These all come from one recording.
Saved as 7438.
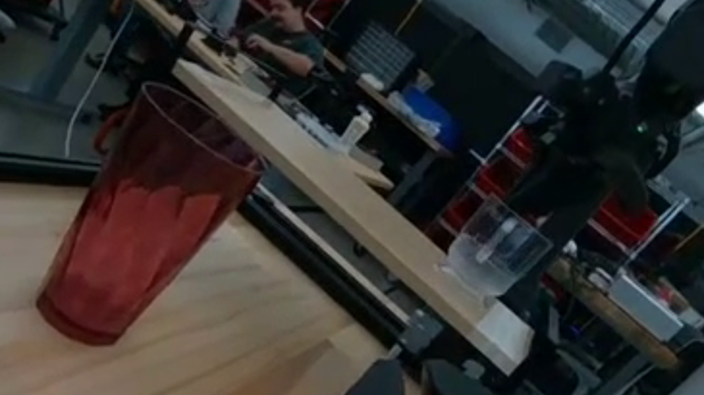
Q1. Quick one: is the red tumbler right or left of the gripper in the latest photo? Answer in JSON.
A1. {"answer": "left"}

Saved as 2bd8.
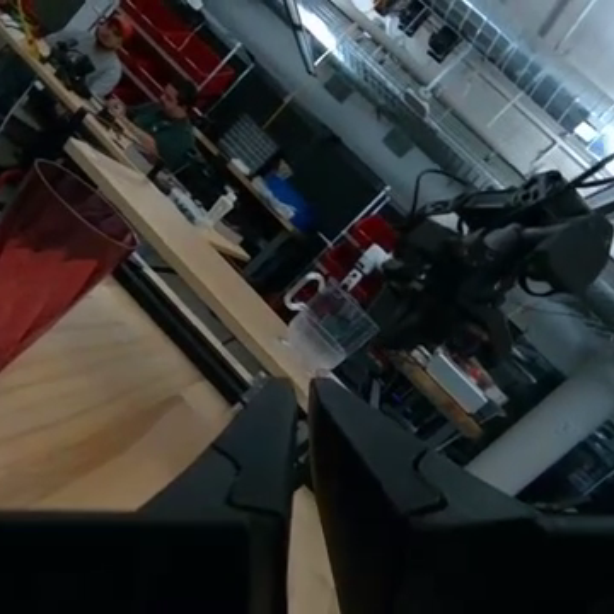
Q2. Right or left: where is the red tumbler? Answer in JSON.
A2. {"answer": "left"}

